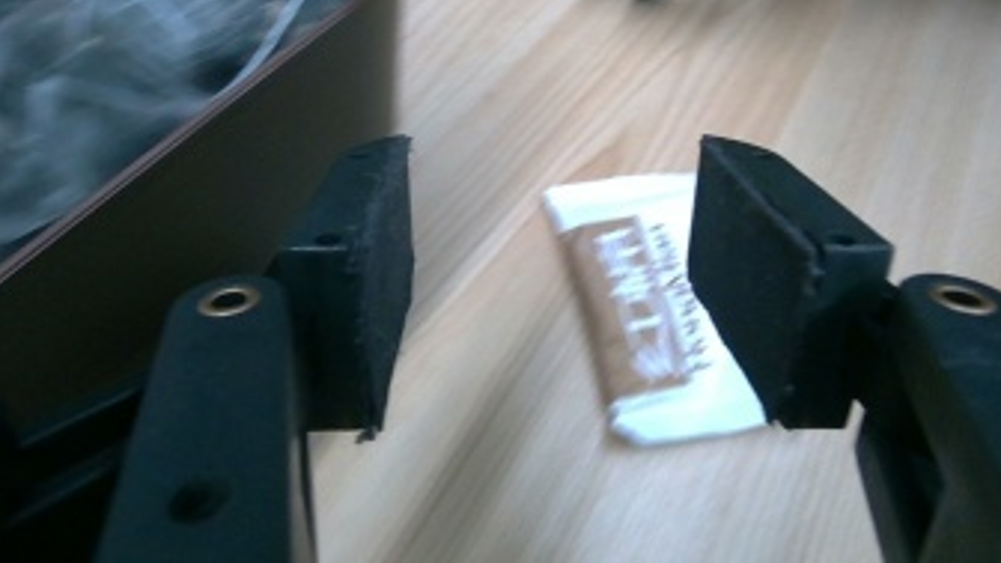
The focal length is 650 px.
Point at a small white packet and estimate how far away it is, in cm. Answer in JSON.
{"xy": [677, 391], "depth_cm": 14.5}
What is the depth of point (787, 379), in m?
0.08
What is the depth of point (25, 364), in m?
0.09
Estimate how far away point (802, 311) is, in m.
0.08
